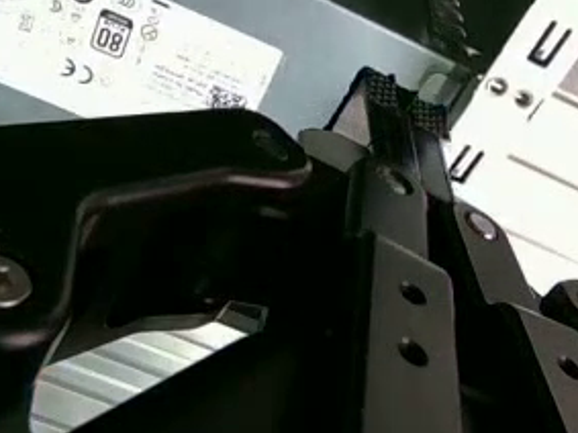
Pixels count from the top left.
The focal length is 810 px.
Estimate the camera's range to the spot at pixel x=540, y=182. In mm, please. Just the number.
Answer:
408
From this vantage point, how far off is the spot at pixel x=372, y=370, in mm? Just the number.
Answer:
78
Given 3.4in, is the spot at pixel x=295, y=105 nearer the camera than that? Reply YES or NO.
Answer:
NO
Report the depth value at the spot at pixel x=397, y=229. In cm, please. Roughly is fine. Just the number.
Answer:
11
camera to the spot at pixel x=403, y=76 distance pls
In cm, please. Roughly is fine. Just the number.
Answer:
21
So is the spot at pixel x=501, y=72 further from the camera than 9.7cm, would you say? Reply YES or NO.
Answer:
YES
